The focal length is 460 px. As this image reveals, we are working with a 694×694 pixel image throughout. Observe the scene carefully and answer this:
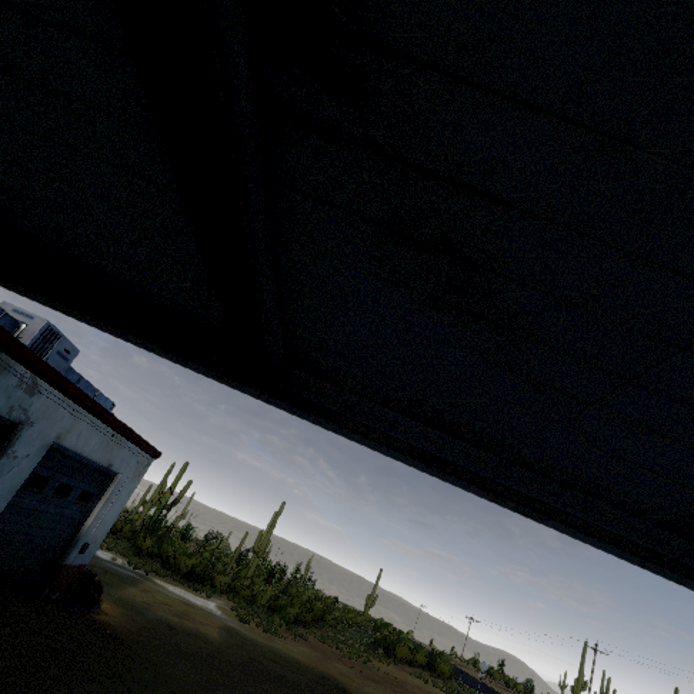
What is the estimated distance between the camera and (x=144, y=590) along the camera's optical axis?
2034cm

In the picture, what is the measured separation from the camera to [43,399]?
8521 mm

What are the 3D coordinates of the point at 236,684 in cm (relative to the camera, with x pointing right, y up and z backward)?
(-289, -895, -1192)

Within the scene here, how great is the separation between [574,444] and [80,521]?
1276 cm

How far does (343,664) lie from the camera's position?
23.8 meters

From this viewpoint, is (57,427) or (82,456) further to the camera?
(82,456)

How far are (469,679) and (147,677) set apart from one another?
187 feet

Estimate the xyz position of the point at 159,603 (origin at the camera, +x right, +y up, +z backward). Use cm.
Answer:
(-758, -1048, -1864)

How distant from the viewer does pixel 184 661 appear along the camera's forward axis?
12.0 m

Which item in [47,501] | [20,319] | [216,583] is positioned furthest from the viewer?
[216,583]

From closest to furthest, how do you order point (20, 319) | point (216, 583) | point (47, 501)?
point (20, 319) < point (47, 501) < point (216, 583)

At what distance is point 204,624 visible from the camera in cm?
1798

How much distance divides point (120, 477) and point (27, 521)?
2788mm

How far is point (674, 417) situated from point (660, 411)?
2.8 inches

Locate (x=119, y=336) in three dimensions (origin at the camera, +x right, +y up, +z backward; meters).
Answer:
(-1.81, 0.07, -3.77)

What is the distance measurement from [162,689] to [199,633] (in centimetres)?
721

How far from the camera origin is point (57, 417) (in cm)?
910

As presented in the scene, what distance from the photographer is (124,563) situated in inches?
1051

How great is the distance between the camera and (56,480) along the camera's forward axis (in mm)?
10151

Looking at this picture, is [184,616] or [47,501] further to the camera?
[184,616]

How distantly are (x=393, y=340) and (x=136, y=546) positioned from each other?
36697 millimetres

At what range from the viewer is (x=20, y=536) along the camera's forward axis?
32.0 ft
